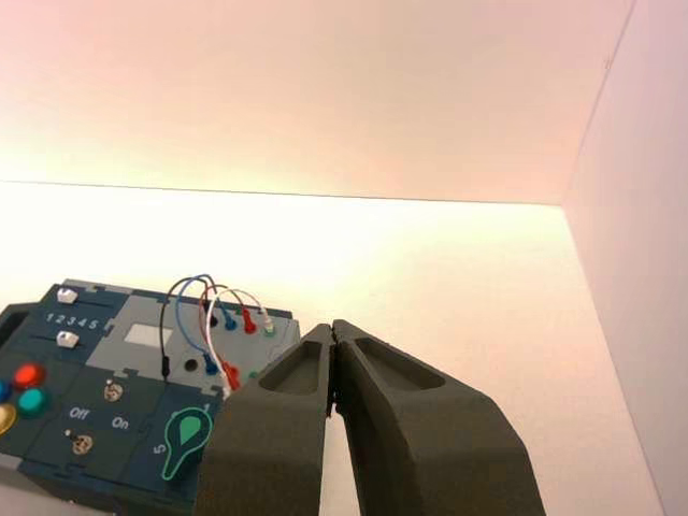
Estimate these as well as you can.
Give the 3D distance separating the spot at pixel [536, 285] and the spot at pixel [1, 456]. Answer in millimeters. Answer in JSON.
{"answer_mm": 640}
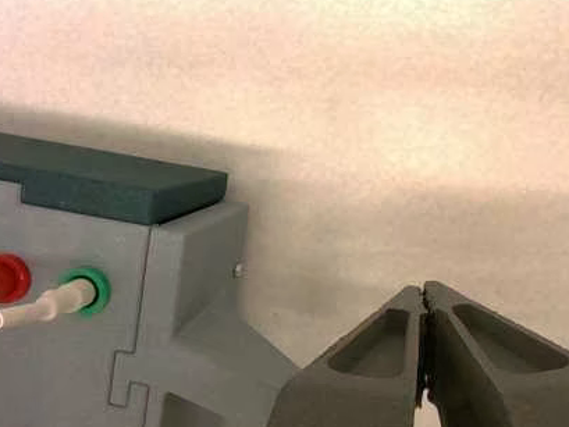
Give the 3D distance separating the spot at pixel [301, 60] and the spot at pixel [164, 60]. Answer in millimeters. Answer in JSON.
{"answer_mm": 57}
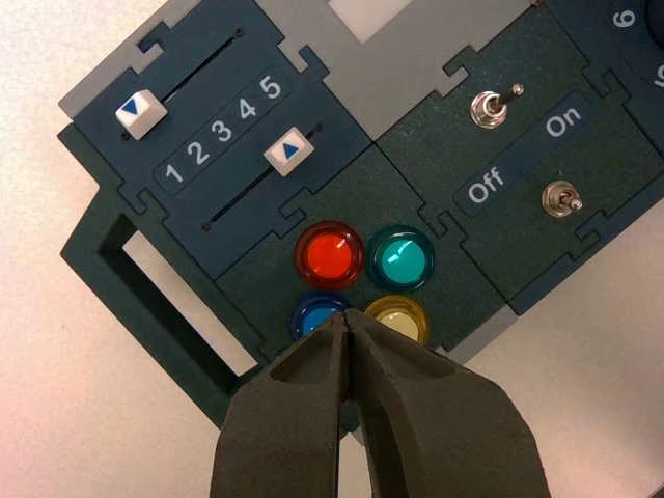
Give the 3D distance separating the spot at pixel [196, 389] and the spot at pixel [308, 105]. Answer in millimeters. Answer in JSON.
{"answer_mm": 148}
